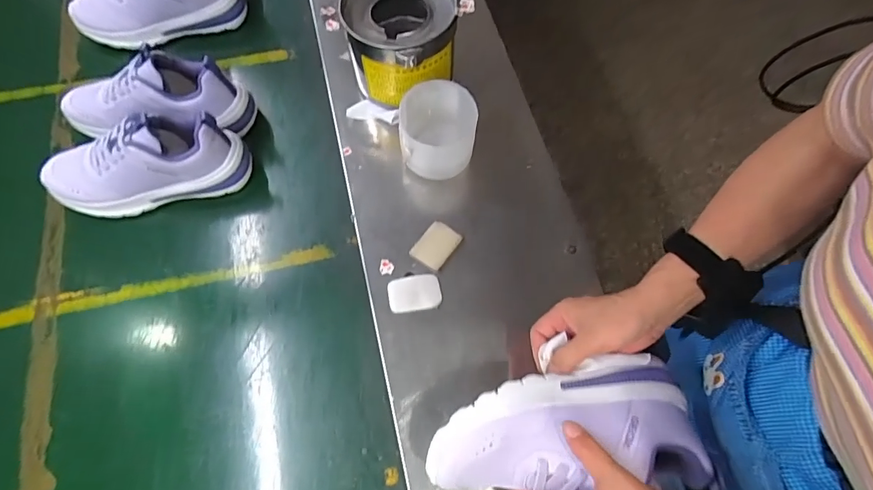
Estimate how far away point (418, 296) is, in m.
0.503
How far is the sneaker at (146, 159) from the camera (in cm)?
54.2
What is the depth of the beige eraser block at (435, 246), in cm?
53.2
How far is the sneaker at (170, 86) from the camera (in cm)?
57.4
